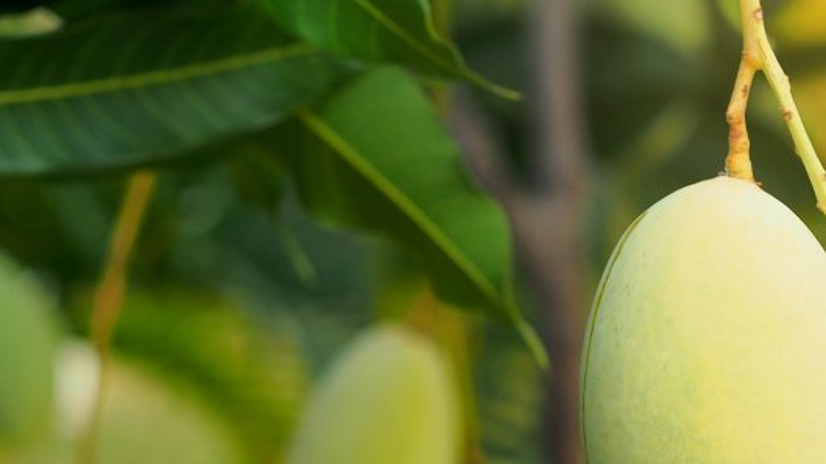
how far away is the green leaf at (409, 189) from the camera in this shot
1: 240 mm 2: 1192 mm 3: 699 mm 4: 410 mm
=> 3: 699 mm
